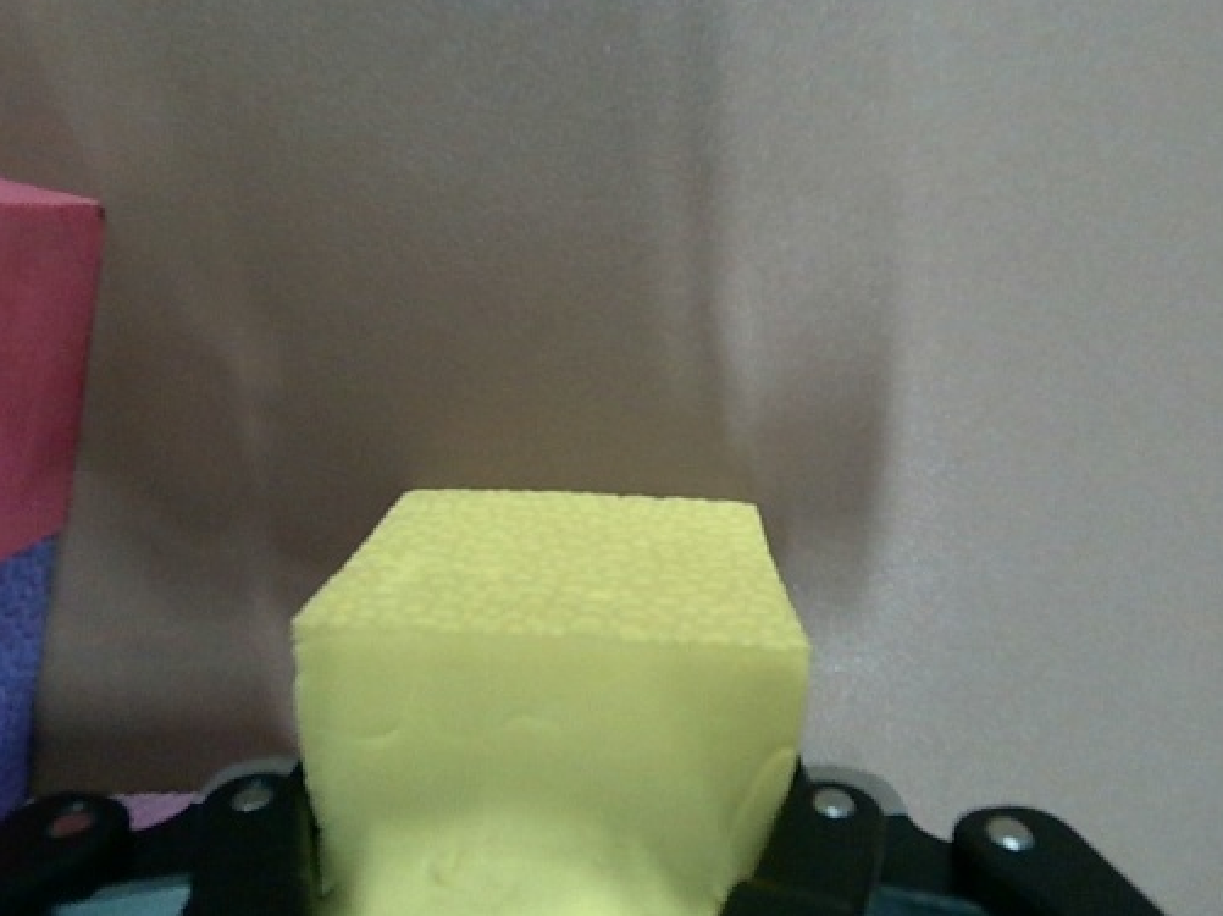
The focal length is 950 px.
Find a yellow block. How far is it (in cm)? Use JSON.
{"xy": [552, 682], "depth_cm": 11.1}
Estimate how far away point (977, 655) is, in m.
0.169
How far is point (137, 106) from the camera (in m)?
0.154
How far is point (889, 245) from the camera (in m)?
0.156
